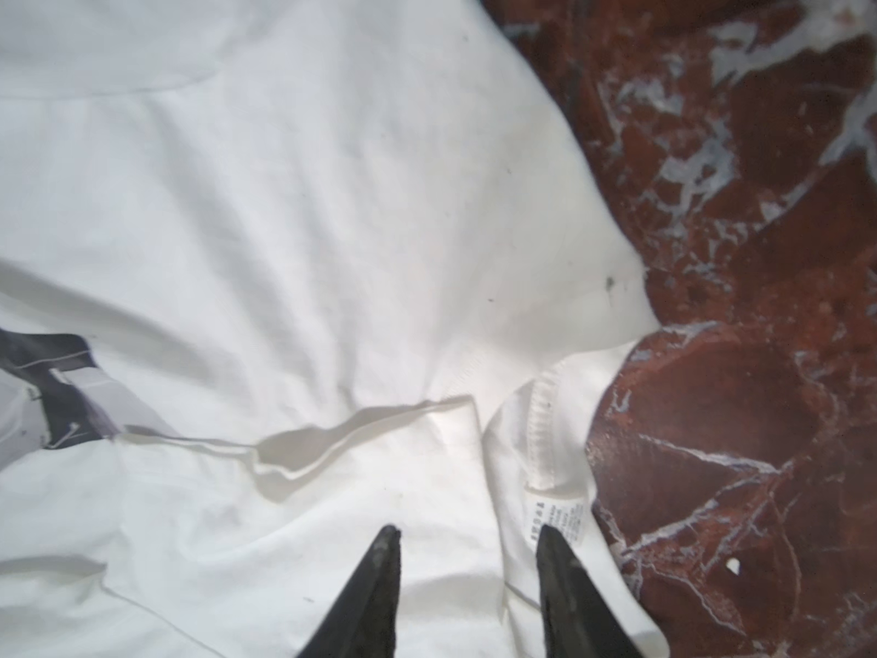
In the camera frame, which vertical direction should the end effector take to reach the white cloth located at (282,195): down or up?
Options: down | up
up
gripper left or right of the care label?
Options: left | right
left
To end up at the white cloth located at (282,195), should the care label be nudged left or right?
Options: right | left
left
